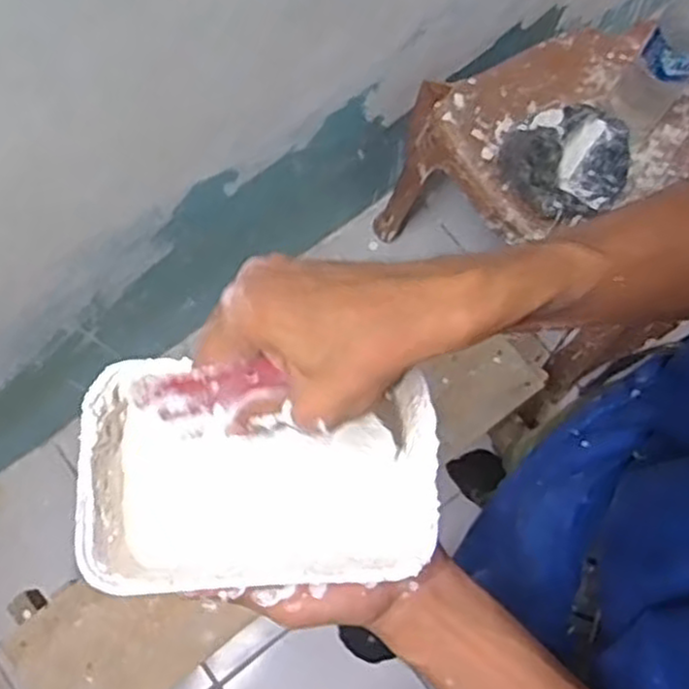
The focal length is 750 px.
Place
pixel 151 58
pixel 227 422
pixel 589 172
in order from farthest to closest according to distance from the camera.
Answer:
pixel 589 172, pixel 151 58, pixel 227 422

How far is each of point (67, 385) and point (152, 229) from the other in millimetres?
375

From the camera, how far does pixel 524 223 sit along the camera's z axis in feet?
3.686

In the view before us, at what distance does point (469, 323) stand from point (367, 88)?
0.892 m

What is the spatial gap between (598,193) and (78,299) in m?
0.775

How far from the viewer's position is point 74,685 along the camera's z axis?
897 mm

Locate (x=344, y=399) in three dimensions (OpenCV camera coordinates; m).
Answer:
(0.000, 0.023, 0.310)

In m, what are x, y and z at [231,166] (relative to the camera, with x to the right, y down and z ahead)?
(-0.159, -0.249, 1.047)

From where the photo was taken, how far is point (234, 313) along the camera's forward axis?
314mm

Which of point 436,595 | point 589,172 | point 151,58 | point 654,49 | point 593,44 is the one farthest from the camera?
point 593,44

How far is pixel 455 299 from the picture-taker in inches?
12.38

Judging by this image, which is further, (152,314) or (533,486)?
(152,314)

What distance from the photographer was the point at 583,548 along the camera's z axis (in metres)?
0.523

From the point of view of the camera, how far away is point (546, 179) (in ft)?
3.562

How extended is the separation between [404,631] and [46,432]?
108.4 cm

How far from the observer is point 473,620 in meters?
0.403

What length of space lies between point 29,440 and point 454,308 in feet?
3.875

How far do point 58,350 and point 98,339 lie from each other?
0.067 metres

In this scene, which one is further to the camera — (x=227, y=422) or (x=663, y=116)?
(x=663, y=116)

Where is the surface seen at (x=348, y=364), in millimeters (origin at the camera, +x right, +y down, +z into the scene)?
(2, 8, 307)

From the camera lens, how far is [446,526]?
1.386m

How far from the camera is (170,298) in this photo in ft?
4.099

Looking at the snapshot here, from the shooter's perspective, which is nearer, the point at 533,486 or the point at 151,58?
the point at 533,486
